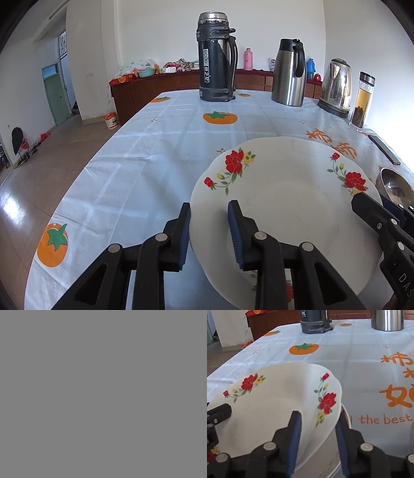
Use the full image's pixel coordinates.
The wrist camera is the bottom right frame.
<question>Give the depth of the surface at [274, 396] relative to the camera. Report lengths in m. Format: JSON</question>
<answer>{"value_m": 0.206}</answer>
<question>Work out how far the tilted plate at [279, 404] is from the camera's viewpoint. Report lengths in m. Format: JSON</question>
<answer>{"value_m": 0.196}</answer>
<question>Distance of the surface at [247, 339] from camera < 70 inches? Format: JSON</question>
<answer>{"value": false}</answer>
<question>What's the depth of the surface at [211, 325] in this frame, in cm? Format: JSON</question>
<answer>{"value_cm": 490.2}</answer>
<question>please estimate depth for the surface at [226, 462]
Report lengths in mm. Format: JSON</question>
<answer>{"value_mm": 64}</answer>
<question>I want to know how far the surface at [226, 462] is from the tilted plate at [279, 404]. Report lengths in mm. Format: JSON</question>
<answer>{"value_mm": 134}</answer>
